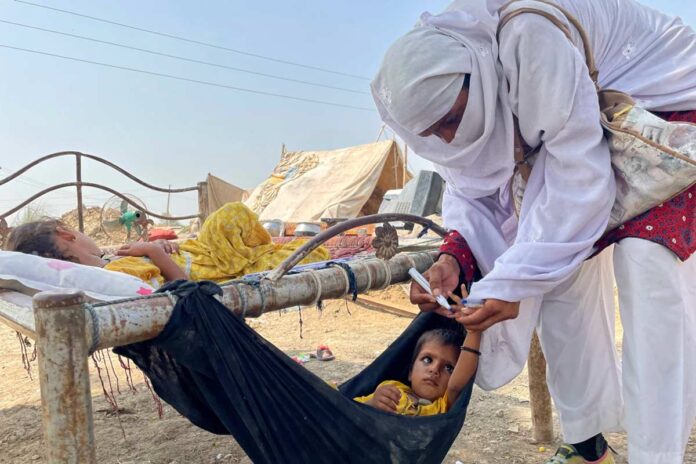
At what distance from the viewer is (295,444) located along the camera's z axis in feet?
4.56

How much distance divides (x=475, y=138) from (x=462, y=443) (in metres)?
1.66

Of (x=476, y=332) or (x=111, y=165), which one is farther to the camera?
(x=111, y=165)

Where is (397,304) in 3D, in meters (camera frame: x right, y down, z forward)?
(0.50, 0.73, 5.48)

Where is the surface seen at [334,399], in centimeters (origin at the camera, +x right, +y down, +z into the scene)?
(-3, 43, 139)

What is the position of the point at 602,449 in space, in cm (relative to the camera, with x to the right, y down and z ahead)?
(83, 71, 179)

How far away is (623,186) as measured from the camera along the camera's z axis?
54.4 inches

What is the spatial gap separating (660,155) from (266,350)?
1052 millimetres

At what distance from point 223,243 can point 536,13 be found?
2.35 m

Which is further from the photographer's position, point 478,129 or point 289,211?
point 289,211

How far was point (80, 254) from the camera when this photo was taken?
2.66 m

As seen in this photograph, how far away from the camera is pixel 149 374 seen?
4.98ft

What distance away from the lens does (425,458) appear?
1497 mm

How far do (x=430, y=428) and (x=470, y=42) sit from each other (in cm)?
101

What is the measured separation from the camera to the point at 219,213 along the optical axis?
3355mm

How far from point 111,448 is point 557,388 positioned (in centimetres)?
210

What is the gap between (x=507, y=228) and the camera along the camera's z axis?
1.79 metres

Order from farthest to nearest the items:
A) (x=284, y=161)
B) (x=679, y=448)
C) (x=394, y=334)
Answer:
(x=284, y=161) → (x=394, y=334) → (x=679, y=448)

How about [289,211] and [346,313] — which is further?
[289,211]

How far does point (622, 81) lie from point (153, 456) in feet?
7.99

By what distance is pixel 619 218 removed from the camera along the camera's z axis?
4.55 ft

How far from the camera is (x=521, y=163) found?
1.51 meters

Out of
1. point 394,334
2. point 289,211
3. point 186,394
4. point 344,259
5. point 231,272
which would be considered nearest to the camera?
point 186,394
